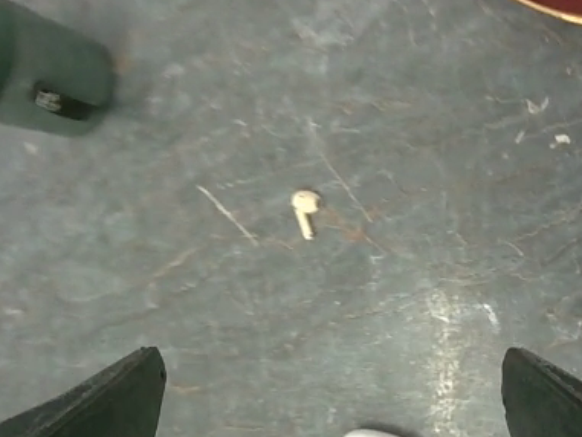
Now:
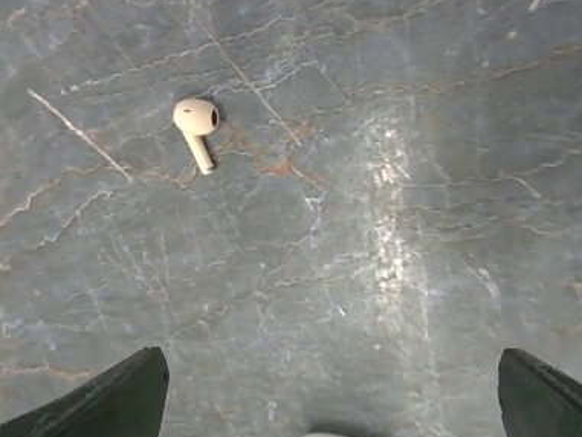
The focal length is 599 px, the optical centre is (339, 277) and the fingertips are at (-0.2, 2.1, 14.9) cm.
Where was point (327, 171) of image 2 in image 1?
[387, 239]
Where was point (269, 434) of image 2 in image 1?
[327, 435]
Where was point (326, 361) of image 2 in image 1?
[375, 374]
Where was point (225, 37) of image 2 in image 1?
[331, 156]
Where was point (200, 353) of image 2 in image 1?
[284, 370]
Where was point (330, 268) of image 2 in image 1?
[383, 304]
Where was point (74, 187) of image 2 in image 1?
[215, 249]
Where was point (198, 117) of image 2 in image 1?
[308, 201]
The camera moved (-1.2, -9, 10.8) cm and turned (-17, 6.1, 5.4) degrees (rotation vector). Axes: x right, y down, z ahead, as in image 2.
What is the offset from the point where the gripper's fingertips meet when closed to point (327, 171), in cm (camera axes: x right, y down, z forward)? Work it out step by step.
Match in image 1: (387, 239)
Lens distortion: small
Corrected for the turn = (387, 239) rotated by (17, -6.1, -5.4) degrees = (311, 50)
Disparity in y = 50 - 171 = -121 px
Pixels from centre = 50 - 277 = -227 px
Depth = (focal length * move down - pixels from centre * move ahead) / disparity = (599 * (-9) - (-227) * 10.8) / (-121) = (-5391 - (-2451.6)) / (-121) = -2939.4 / (-121) = 24.3 cm
Right of the camera = (x - centre x) * depth / focal length = (327 - 339) * 24.3 / 599 = -0.5 cm
Down from the camera = (y - centre y) * depth / focal length = (171 - 277) * 24.3 / 599 = -4.3 cm
From the fingertips = (right, down, depth) - fingertips = (-0.5, -4.3, 24.3) - (-0.2, 2.1, 14.9) = (-0.3, -6.4, 9.4) cm
If I closed now, would that point be between the fingertips? no
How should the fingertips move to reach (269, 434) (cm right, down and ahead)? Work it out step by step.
Match in image 1: (327, 435)
Lens distortion: small
Corrected for the turn = (327, 435) rotated by (17, -6.1, -5.4) degrees = (270, 258)
Disparity in y = 258 - 434 = -176 px
Pixels from centre = 258 - 277 = -19 px
Depth = (focal length * move down - pixels from centre * move ahead) / disparity = (599 * (-9) - (-19) * 10.8) / (-176) = (-5391 - (-205.2)) / (-176) = -5185.8 / (-176) = 29.5 cm
Right of the camera = (x - centre x) * depth / focal length = (269 - 339) * 29.5 / 599 = -3.4 cm
Down from the camera = (y - centre y) * depth / focal length = (434 - 277) * 29.5 / 599 = 7.7 cm
From the fingertips = (right, down, depth) - fingertips = (-3.4, 7.7, 29.5) - (-0.2, 2.1, 14.9) = (-3.2, 5.6, 14.6) cm
If I closed now, would that point be between the fingertips? no
